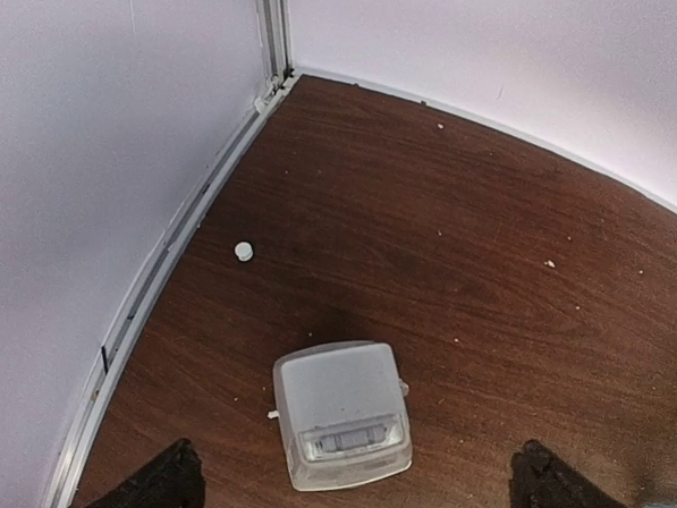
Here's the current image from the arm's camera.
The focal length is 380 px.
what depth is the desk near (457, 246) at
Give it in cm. Roughly 37.0 cm
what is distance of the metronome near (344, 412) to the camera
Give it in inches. Roughly 4.5 in
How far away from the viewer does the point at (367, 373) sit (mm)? Roughly 121 mm
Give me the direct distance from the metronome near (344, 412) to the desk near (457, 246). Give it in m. Roughly 0.286 m
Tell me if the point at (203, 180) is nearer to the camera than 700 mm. Yes
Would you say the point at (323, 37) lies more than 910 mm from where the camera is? No
